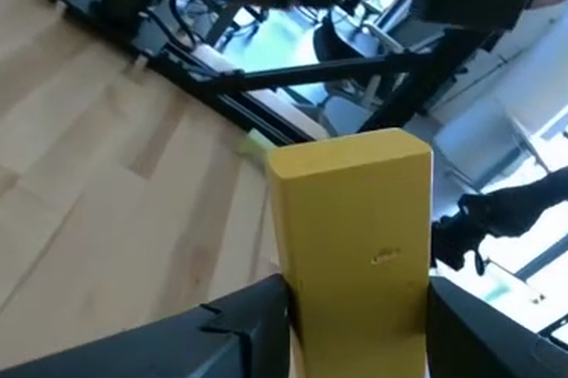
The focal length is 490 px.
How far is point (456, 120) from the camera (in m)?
4.294
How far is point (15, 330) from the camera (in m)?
0.308
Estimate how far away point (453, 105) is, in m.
4.390
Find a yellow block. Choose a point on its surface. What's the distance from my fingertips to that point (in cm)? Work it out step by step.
Where the fingertips would meet: at (355, 303), depth ≈ 11.0 cm
Yellow block: at (351, 181), depth ≈ 8.5 cm
Ahead = object depth - fingertip depth = 8.5 - 11.0 = -2.5 cm
Right of the fingertips ≈ -0.3 cm
Down from the fingertips ≈ -2.5 cm
Total distance = √(ahead² + right² + down²) = √((-2.5)² + (-0.3)² + (-2.5)²) = 3.5 cm
